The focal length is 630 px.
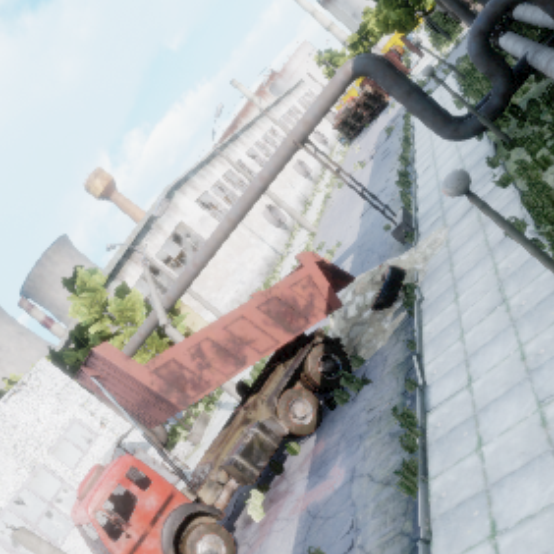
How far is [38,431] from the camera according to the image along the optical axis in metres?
23.3

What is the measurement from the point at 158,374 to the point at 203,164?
42.1 meters

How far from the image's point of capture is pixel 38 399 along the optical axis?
24618mm

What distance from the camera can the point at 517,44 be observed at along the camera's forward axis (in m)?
25.0

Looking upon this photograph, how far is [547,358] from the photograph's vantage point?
10.8 m

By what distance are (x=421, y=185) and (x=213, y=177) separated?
2871 centimetres

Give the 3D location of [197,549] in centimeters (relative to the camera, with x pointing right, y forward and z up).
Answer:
(-182, 1392, -641)

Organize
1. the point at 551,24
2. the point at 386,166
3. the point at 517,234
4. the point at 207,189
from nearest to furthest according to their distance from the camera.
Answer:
the point at 517,234 < the point at 551,24 < the point at 386,166 < the point at 207,189

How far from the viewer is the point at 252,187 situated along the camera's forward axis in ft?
78.0

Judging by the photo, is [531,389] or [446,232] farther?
[446,232]

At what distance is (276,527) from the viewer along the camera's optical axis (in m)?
13.9

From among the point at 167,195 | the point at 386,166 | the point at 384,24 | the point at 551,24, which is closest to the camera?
the point at 551,24

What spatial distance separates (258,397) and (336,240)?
59.3 ft

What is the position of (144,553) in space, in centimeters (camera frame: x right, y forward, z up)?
(-298, 1326, -630)

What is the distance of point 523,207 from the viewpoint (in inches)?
646

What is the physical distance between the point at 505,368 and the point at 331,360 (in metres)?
6.40

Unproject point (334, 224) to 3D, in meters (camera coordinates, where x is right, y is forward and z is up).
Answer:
(3.02, 41.28, 2.71)

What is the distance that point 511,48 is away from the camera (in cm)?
2580

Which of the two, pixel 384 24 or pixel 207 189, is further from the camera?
pixel 384 24

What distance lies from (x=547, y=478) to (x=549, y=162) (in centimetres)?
1053

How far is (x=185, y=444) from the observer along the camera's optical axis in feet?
94.1

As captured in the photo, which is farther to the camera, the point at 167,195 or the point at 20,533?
the point at 167,195

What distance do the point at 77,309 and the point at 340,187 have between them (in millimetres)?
26072
